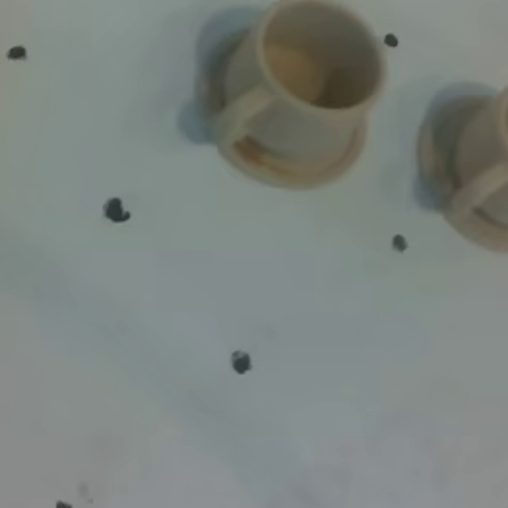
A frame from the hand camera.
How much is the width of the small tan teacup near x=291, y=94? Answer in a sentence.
The small tan teacup near x=291, y=94 is approximately 7.6 cm in width.

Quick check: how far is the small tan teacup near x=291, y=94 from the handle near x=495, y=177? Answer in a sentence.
A string stretched from the small tan teacup near x=291, y=94 to the handle near x=495, y=177 would measure 9.5 cm.

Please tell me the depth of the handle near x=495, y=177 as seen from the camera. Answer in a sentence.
In camera coordinates, the handle near x=495, y=177 has a depth of 47.3 cm.

